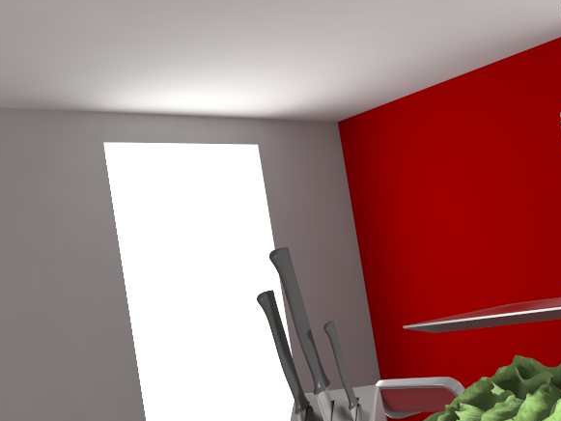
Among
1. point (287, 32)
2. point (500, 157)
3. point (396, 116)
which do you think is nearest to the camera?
point (287, 32)

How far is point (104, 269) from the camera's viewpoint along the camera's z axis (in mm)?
5407

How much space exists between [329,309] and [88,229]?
210cm

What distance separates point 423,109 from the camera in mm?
6412

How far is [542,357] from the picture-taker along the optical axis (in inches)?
225

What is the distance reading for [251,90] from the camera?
5670 millimetres

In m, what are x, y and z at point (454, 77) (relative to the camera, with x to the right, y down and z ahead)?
(1.25, -0.95, 6.19)

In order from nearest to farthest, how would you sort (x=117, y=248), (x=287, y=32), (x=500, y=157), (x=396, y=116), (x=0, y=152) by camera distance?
(x=287, y=32)
(x=0, y=152)
(x=117, y=248)
(x=500, y=157)
(x=396, y=116)

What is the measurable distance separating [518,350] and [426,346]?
2.69ft

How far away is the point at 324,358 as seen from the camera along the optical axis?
255 inches

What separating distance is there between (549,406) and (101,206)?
507cm

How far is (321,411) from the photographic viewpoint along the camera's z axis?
820 mm

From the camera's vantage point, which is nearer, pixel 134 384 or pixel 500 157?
pixel 134 384

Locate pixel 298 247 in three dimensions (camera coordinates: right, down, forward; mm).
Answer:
(141, 285, 6523)

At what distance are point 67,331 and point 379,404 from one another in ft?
14.9

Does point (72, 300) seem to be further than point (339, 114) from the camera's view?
No

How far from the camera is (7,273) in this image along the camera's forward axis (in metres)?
4.99

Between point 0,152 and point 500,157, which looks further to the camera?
point 500,157

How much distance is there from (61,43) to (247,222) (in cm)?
262

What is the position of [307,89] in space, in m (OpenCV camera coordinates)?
(0.19, -0.82, 5.87)

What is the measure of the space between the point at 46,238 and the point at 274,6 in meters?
2.05

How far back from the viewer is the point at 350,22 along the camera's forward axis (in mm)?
4621

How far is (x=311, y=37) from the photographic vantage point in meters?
4.76
